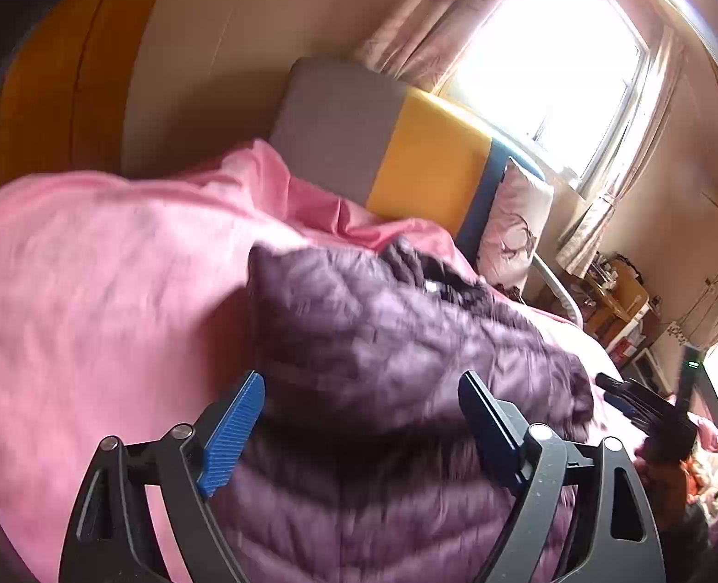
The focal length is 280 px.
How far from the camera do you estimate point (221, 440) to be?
0.232ft

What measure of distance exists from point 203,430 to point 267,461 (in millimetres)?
105

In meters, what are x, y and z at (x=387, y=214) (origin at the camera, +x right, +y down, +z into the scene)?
(0.101, -0.271, 0.970)

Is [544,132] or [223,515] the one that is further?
[544,132]

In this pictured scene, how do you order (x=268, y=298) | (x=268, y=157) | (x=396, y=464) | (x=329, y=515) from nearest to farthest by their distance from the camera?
(x=329, y=515), (x=396, y=464), (x=268, y=298), (x=268, y=157)

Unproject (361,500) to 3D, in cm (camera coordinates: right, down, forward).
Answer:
(0.1, 14.0, 15.3)

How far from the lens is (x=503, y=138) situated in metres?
0.97

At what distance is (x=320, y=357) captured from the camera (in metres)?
0.19

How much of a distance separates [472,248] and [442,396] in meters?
0.97

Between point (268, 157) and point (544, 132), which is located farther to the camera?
point (544, 132)

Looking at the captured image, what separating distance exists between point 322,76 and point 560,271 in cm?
186.9

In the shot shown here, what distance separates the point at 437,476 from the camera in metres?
0.18

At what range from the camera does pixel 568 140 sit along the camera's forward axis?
118.1 cm

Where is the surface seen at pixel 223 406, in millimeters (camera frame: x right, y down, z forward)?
(-46, 39, 83)

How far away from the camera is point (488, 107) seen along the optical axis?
108.6cm

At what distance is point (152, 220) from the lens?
30.3 cm

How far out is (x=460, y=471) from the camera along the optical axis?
0.19 m

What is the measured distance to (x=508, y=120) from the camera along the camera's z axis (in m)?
1.12

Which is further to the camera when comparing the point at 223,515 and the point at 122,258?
the point at 122,258

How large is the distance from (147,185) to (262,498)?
1.493 ft

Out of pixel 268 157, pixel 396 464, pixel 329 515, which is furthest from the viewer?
pixel 268 157

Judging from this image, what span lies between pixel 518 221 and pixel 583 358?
62.2 cm

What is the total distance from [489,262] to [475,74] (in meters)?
0.95
